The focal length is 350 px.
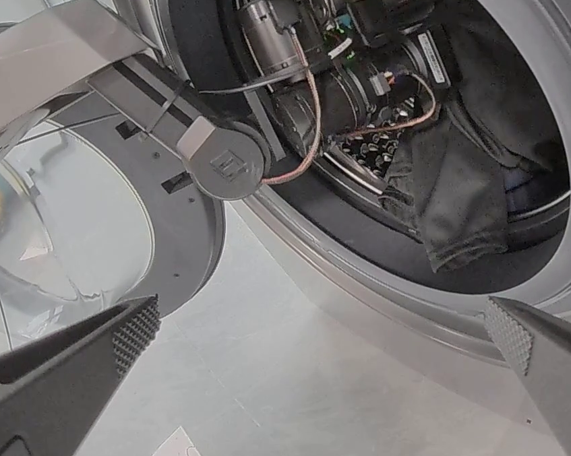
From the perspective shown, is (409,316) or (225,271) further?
(225,271)

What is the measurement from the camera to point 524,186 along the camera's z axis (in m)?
0.257

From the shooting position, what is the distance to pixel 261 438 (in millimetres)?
585

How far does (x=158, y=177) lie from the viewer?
0.358 m

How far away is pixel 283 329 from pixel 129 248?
39.5 centimetres

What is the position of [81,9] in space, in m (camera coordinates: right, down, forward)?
(-0.142, -0.136, 0.185)

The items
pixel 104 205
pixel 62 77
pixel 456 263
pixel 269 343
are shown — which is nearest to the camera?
pixel 62 77

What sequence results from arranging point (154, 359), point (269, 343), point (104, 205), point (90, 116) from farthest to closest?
point (154, 359) → point (269, 343) → point (104, 205) → point (90, 116)

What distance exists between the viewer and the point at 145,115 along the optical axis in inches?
8.66

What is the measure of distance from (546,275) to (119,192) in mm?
380

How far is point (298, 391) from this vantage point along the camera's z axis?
24.14 inches

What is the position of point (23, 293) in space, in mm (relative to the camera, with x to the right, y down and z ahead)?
(-345, 107, 421)

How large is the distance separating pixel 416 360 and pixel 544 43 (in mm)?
473

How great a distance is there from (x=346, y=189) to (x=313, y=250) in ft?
0.277

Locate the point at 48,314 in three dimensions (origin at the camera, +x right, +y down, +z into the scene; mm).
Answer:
(-309, 131, 429)

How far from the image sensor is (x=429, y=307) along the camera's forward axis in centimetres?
29.7

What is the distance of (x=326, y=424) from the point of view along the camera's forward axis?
1.810 feet

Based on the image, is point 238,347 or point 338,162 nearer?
point 338,162

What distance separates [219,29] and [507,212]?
0.289 metres

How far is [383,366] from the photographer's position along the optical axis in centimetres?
56.9

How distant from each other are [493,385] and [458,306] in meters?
0.172

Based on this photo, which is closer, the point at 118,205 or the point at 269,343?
the point at 118,205

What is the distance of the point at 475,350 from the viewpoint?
0.285 meters
